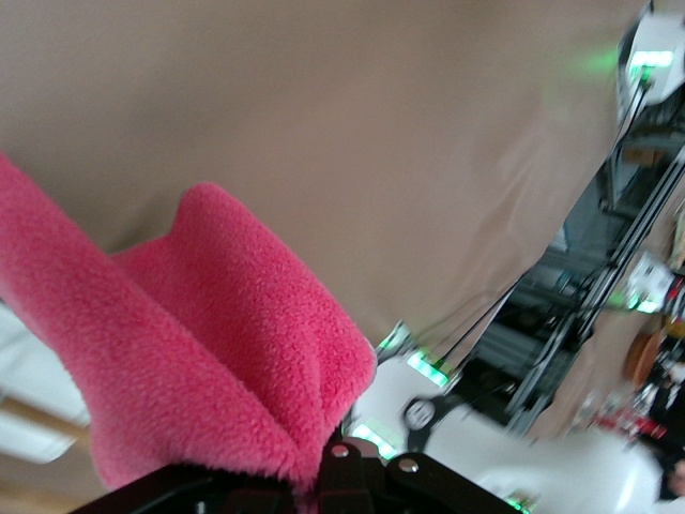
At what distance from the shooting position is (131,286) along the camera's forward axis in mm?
136

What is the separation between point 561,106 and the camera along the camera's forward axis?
33.94 inches

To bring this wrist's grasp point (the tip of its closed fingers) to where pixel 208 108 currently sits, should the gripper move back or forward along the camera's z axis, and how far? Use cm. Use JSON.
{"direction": "forward", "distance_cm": 25.0}

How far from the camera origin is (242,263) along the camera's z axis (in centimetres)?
16.0

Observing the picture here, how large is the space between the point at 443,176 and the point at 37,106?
53.4 centimetres

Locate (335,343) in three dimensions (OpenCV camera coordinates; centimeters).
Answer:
(-0.4, 2.8, 14.4)

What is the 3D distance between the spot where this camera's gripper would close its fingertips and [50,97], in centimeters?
34.6

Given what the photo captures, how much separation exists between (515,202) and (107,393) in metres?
0.853

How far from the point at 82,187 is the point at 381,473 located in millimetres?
371

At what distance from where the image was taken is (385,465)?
0.116 metres

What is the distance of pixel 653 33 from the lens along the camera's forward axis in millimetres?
966

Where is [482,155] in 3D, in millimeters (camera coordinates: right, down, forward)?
(240, -186, 728)

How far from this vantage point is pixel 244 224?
0.574ft

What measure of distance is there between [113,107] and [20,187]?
0.770 ft

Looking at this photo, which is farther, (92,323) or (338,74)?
(338,74)

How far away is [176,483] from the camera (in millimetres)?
101

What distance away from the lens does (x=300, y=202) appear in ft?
1.686

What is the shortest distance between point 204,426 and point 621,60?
4.059 ft

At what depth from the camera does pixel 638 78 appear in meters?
1.023

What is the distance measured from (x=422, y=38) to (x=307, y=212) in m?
0.294

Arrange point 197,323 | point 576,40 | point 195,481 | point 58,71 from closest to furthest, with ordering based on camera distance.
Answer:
point 195,481 → point 197,323 → point 58,71 → point 576,40

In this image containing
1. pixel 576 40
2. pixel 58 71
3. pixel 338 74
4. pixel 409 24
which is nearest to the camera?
pixel 58 71

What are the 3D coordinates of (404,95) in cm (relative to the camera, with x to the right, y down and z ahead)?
(8.1, -23.1, 57.5)

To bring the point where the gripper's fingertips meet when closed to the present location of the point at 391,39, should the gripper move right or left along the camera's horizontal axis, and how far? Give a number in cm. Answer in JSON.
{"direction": "right", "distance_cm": 6.9}

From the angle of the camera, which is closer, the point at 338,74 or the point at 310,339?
the point at 310,339

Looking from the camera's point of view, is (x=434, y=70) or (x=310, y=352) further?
(x=434, y=70)

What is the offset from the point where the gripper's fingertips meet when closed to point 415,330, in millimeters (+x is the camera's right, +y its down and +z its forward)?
(136, 61, 580)
